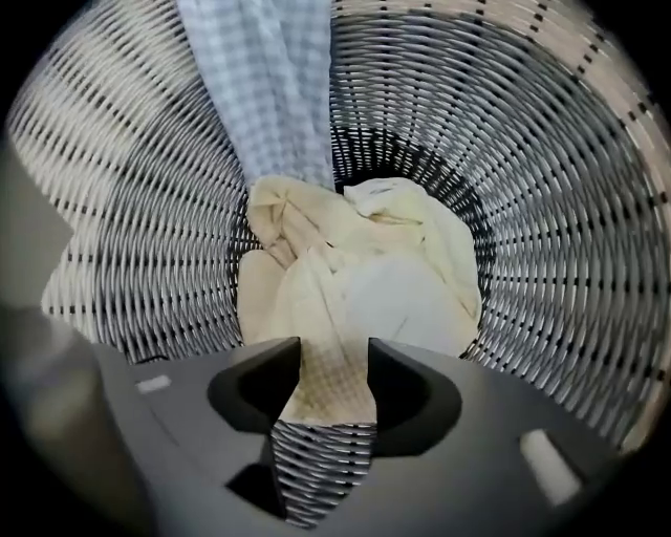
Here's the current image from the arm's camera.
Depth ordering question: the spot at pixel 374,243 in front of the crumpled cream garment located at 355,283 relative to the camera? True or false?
False.

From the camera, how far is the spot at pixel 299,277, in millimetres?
148 mm.

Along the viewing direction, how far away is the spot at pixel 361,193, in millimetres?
212 mm.

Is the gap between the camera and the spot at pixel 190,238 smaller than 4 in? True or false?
False.

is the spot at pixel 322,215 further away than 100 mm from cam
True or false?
True.

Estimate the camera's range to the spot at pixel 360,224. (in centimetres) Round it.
20 cm.

